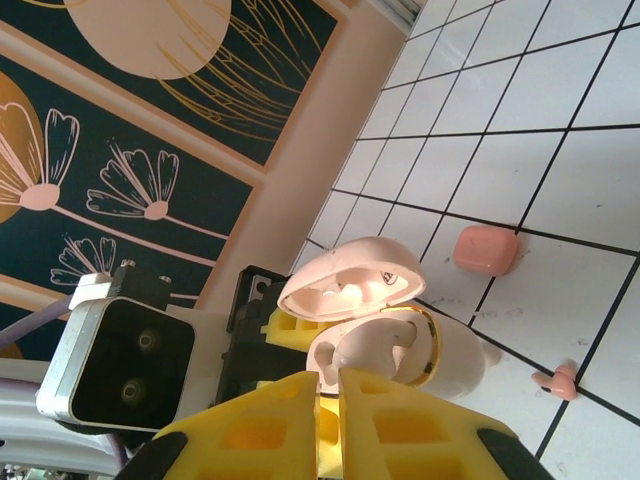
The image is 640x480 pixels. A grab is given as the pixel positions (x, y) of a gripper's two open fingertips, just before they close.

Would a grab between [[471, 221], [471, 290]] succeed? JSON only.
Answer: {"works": true}

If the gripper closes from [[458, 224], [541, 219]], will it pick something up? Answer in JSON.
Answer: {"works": false, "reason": "slips"}

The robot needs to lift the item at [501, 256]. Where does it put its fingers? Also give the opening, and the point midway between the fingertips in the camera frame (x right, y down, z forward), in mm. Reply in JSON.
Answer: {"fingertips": [[476, 285], [500, 220]], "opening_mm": 65, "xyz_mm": [157, 8, 364]}

